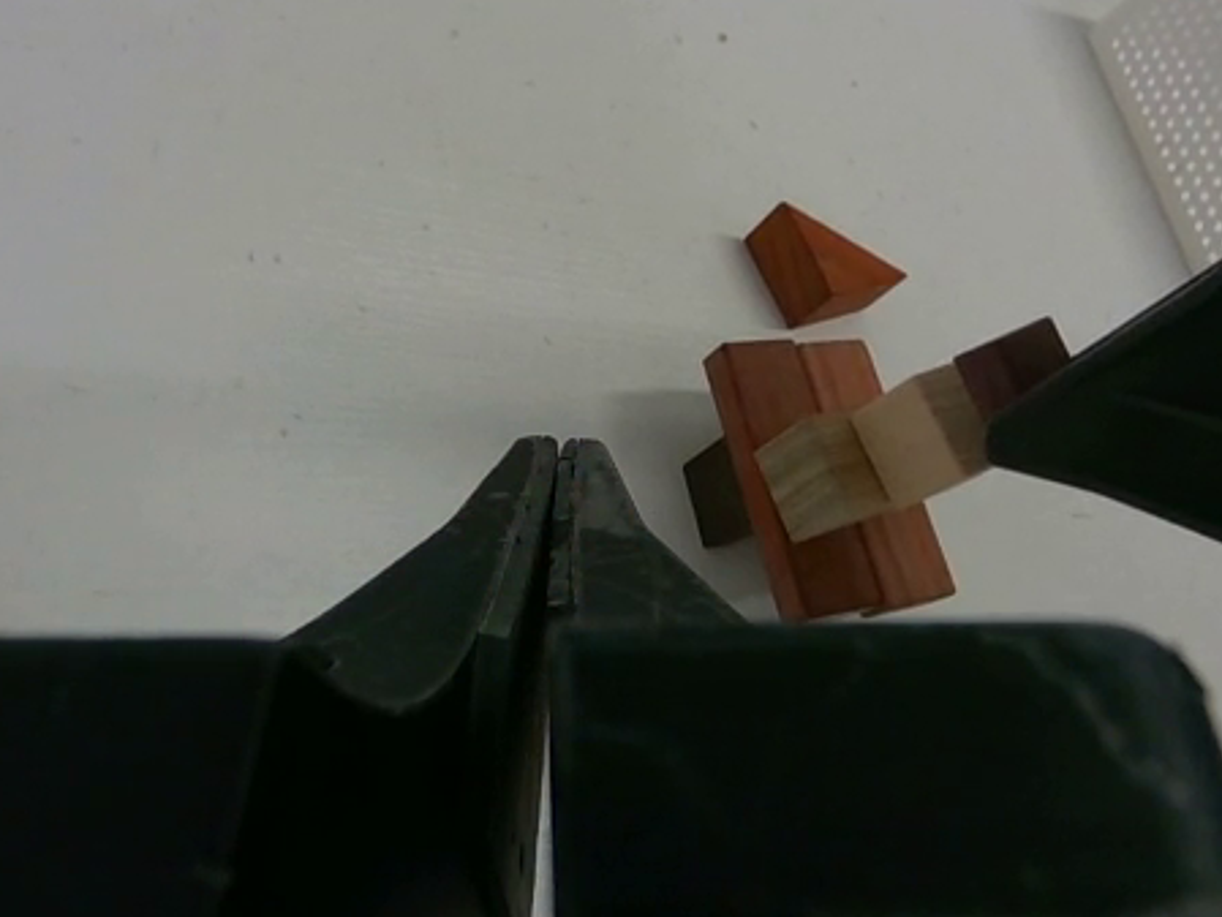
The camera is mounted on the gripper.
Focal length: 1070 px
Operator: Is the reddish-brown block near x=817, y=273 small enough across to fit a 3 centimetres opening?
Robot: No
